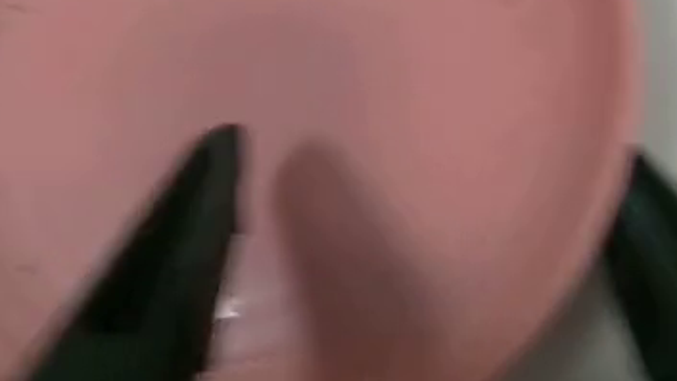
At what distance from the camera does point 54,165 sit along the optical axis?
0.188m

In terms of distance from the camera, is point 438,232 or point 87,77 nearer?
point 438,232

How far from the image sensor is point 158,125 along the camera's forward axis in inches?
7.14

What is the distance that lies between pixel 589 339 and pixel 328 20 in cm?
10.2

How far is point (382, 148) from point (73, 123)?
9.5 centimetres

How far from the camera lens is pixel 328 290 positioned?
0.159m

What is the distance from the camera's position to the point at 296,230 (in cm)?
16.4

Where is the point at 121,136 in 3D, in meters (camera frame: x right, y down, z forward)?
(-0.063, -0.016, 0.185)

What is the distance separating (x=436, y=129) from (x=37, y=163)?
11.9 cm

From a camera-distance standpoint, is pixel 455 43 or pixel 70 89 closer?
pixel 455 43

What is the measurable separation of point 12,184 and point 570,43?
0.160 meters

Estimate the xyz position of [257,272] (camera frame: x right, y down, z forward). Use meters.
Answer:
(-0.020, 0.021, 0.164)

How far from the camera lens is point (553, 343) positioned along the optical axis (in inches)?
5.45

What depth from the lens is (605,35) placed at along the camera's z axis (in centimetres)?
13.7

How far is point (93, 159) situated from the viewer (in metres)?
0.186

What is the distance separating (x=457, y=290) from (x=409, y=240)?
17 millimetres

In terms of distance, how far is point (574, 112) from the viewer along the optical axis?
13.8 cm

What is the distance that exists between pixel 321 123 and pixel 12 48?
100mm

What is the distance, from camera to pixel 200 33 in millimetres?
180

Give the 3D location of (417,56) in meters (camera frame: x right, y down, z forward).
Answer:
(0.020, -0.035, 0.159)

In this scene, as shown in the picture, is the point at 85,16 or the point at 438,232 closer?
the point at 438,232
